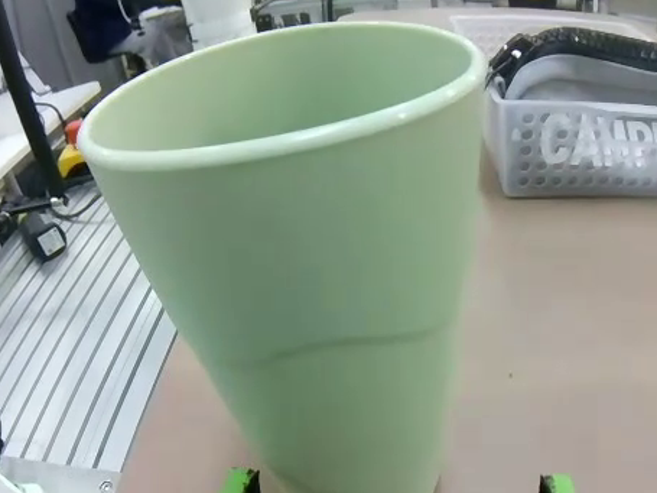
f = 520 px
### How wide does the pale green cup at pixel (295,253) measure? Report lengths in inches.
Roughly 2.7 inches

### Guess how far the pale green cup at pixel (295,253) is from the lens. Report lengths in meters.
Roughly 0.085 meters

